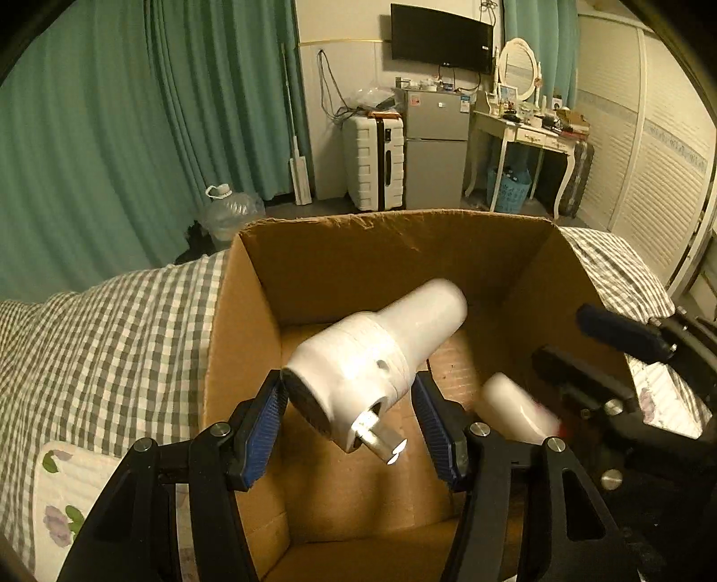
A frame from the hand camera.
point column 262, row 312 depth from viewpoint = 7 inches
point column 168, row 330 distance to camera = 9 inches
point column 546, row 210 distance from viewpoint = 68 inches
est. distance point column 232, row 198 to point column 452, row 501 = 55 inches
point column 232, row 198 distance to camera = 47 inches
depth at point column 308, row 485 = 6 inches
distance from camera to point column 257, row 360 = 6 inches
camera range to point column 452, row 501 = 6 inches
